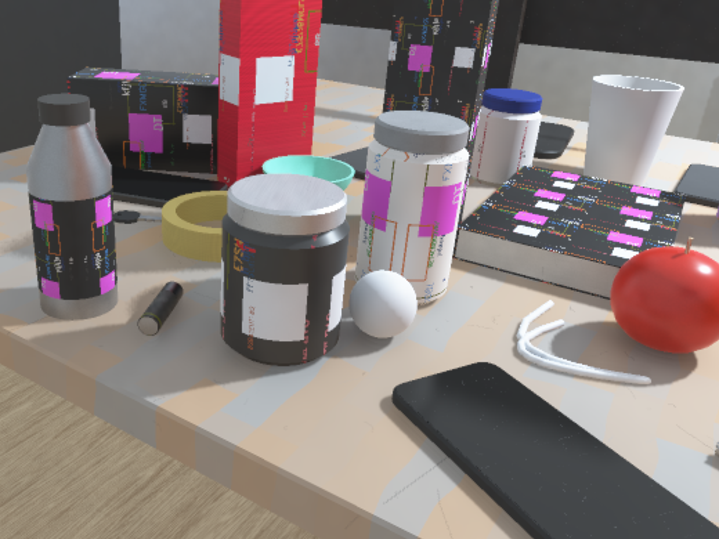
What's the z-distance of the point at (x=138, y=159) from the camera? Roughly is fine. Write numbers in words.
seventy-one centimetres

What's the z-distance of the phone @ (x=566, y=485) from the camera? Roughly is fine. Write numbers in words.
thirty-four centimetres

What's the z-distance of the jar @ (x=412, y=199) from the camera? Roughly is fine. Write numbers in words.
forty-six centimetres

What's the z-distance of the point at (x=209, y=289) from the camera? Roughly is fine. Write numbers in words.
forty-nine centimetres

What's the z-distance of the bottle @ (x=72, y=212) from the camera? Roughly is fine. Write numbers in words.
forty centimetres

